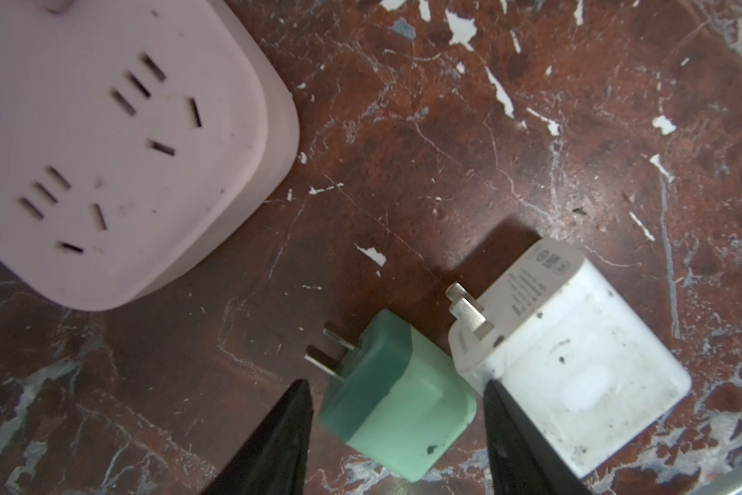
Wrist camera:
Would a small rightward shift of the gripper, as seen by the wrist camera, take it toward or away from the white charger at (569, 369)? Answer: toward
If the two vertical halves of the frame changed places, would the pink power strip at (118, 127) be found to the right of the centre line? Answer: yes
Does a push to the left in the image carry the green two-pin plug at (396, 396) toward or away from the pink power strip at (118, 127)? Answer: toward
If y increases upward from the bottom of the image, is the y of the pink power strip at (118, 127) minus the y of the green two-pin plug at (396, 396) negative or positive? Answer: positive
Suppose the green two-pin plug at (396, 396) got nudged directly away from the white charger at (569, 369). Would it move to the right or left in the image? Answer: left
